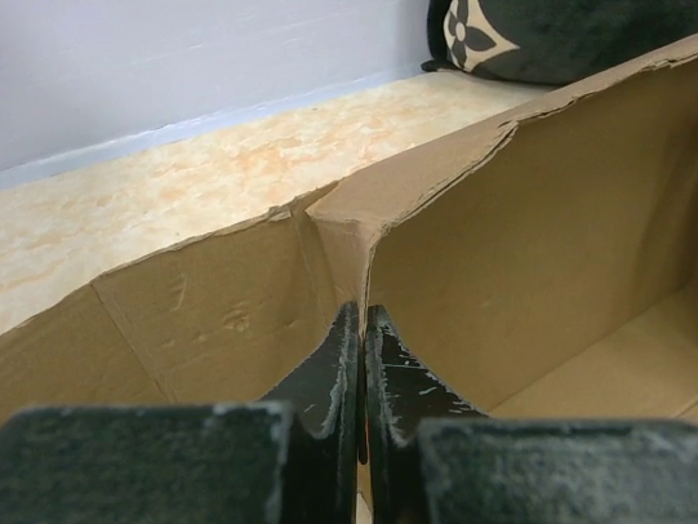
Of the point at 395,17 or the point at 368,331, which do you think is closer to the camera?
the point at 368,331

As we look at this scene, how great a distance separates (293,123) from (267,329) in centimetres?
44.7

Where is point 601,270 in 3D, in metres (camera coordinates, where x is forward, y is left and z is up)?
(0.277, -0.142, -0.005)

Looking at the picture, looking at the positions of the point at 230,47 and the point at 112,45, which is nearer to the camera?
the point at 112,45

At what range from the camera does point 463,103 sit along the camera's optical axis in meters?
0.580

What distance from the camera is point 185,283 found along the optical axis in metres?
0.171

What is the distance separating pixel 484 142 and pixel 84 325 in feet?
0.453

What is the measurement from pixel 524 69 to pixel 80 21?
479mm

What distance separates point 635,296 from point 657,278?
0.75 inches

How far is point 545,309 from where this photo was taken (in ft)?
0.881

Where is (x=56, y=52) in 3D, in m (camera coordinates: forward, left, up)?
(0.537, 0.311, 0.223)

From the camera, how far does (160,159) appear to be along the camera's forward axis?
572 millimetres

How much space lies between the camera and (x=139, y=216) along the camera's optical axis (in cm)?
49.3

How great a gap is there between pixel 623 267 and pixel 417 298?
14.6 cm

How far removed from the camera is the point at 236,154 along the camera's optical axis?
1.828 feet

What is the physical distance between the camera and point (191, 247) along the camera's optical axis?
16.7cm

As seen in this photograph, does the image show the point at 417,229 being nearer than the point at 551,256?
Yes

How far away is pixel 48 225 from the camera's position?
0.503 meters

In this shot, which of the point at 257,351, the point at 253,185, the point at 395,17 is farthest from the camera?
the point at 395,17

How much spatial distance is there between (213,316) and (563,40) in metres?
0.478

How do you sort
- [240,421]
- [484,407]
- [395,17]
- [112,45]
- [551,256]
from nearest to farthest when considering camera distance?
[240,421]
[551,256]
[484,407]
[112,45]
[395,17]

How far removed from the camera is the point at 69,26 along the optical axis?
20.73 inches

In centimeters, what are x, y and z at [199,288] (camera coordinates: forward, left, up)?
(17.5, 5.1, -0.9)
